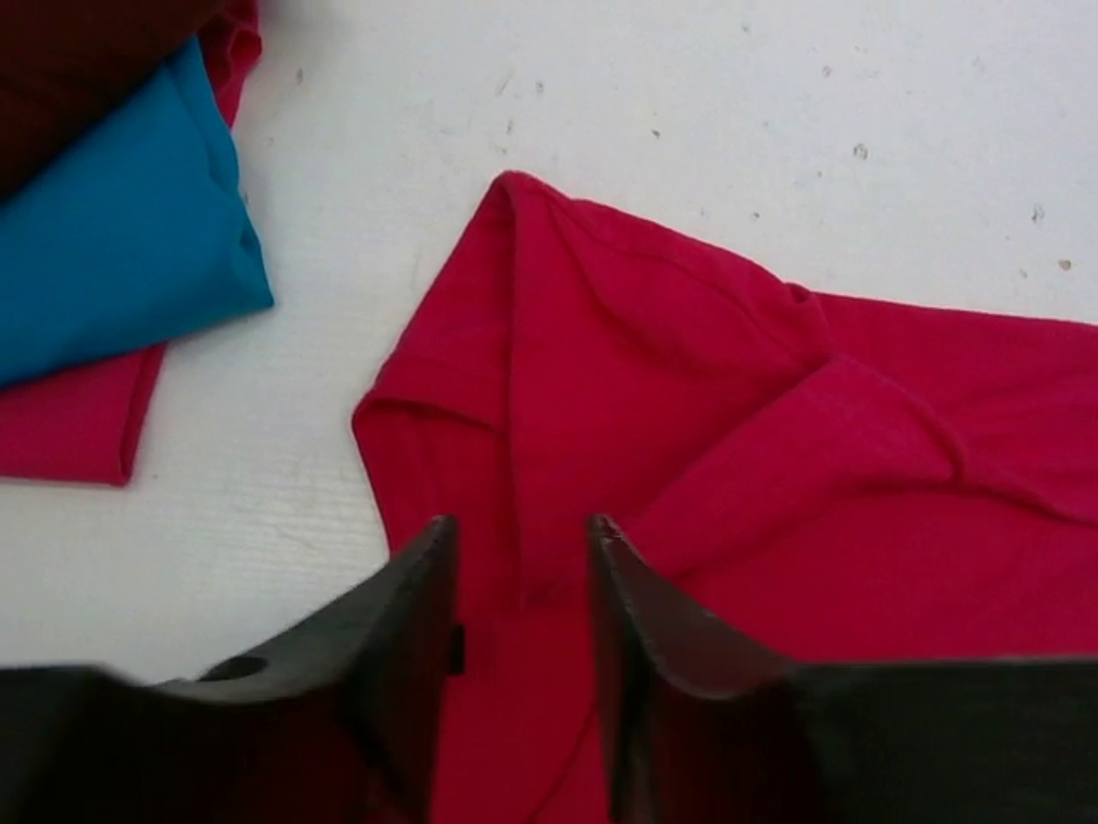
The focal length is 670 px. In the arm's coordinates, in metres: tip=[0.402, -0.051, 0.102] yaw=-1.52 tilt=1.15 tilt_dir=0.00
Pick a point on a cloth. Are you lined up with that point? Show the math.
Cloth: pixel (863, 476)
Spot straight below the gripper: (505, 564)
Offset right in the image ≈ 0.134 m
Offset up in the image ≈ 0.033 m
Image right, in the arm's axes = (cos(yaw), sin(yaw)) = (cos(-1.52), sin(-1.52)) = (0.051, -0.999)
Image up, in the arm's axes = (-sin(yaw), cos(yaw)) = (0.999, 0.051)
Move = offset right · image right + offset up · image up = 0.134 · (0.051, -0.999) + 0.033 · (0.999, 0.051) = (0.040, -0.132) m
New position = tip + move = (0.402, -0.051) + (0.040, -0.132) = (0.442, -0.183) m
Distance to move = √(0.040² + (-0.132)²) = 0.138 m
Lined up (within 0.02 m)? 0.138 ≥ 0.02, so no
